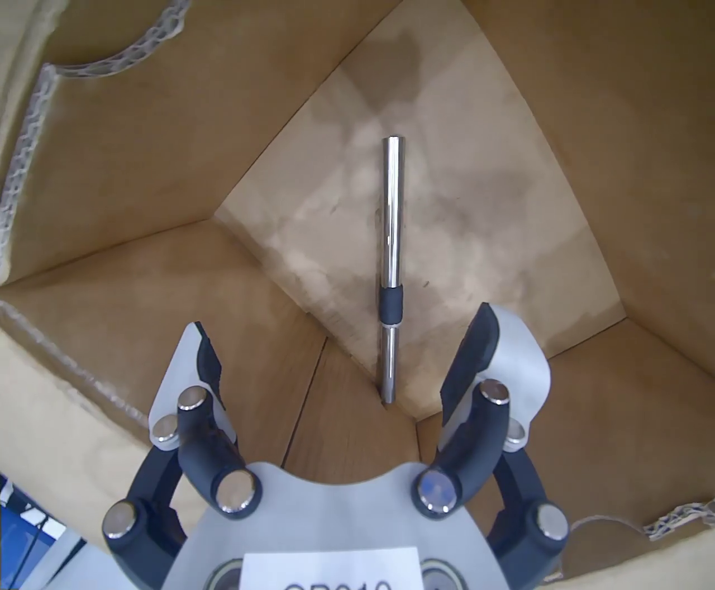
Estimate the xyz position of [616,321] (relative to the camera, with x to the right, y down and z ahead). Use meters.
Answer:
(0.234, 0.014, 0.223)

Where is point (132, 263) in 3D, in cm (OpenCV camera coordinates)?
(-11.9, -2.3, 14.8)

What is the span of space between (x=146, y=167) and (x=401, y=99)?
159 mm

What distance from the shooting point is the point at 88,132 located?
0.079m

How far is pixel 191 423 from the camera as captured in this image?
0.073 m

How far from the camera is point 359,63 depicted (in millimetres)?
167

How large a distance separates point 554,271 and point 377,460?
0.208 meters

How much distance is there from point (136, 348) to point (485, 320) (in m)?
0.151

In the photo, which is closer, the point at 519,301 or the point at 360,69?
the point at 360,69

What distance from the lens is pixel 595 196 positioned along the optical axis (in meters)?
0.161

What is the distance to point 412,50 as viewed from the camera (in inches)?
6.34

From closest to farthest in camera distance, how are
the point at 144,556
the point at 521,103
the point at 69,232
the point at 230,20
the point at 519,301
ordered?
the point at 144,556 < the point at 230,20 < the point at 69,232 < the point at 521,103 < the point at 519,301

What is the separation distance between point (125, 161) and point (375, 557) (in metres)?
0.150

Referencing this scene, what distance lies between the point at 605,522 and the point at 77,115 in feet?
0.981

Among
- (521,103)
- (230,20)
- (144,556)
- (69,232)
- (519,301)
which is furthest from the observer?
(519,301)

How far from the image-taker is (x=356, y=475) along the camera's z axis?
18.9 centimetres

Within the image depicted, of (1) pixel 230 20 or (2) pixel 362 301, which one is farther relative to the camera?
(2) pixel 362 301

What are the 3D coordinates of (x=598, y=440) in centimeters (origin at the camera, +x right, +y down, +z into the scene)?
(17.1, 9.2, 17.5)

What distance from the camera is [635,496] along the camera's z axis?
141 millimetres

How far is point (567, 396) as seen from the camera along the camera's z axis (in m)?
0.211

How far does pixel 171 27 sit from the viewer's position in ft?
0.226

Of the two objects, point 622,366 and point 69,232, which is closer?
point 69,232

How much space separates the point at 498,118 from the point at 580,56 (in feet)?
0.248
